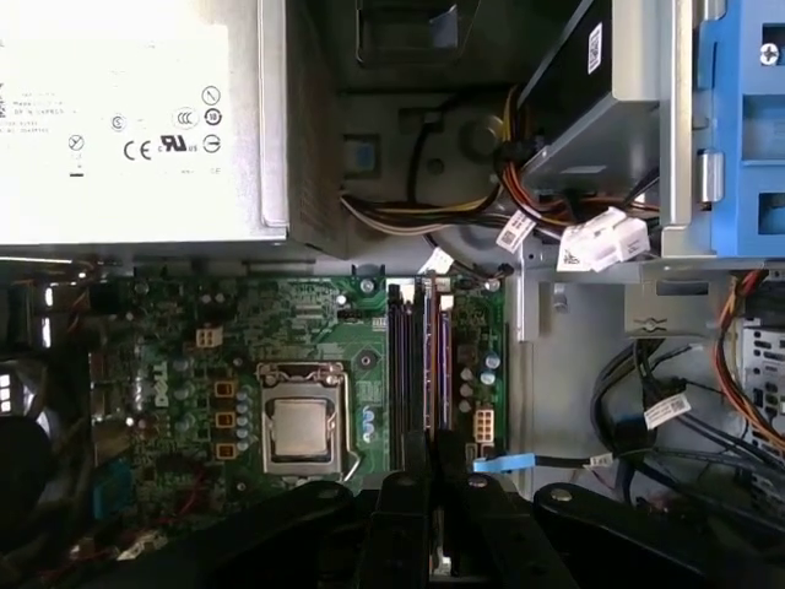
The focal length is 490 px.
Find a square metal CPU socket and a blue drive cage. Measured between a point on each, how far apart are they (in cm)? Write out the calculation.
Square metal CPU socket: at (303, 408), depth ≈ 27.9 cm
Blue drive cage: at (740, 97), depth ≈ 12.3 cm
Offset across the image ≈ 18.1 cm
Depth offset = 27.9 − 12.3 = 15.6 cm
Straight-line distance = √(offset across the image² + depth offset²) = √(18.1² + 15.6²) = 23.9 cm
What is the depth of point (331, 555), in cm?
10.4
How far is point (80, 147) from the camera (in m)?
0.14
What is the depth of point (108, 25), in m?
0.14
